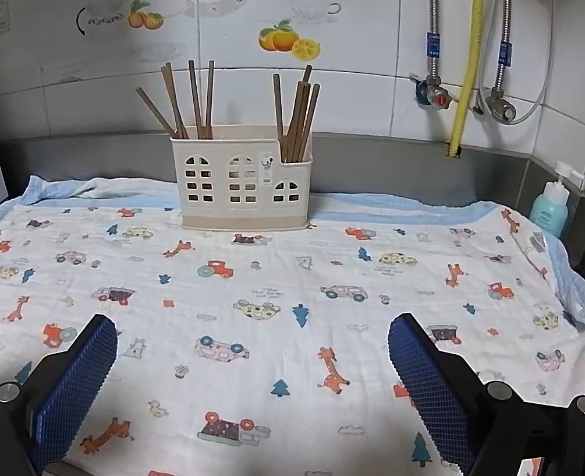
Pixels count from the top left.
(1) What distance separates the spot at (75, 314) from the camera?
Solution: 35.5 centimetres
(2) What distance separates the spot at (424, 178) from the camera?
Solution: 61.9 centimetres
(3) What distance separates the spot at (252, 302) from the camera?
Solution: 40.5 centimetres
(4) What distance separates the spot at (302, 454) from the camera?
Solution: 25.3 centimetres
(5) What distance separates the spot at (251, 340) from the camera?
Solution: 35.5 centimetres
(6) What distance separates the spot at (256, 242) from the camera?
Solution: 50.2 centimetres
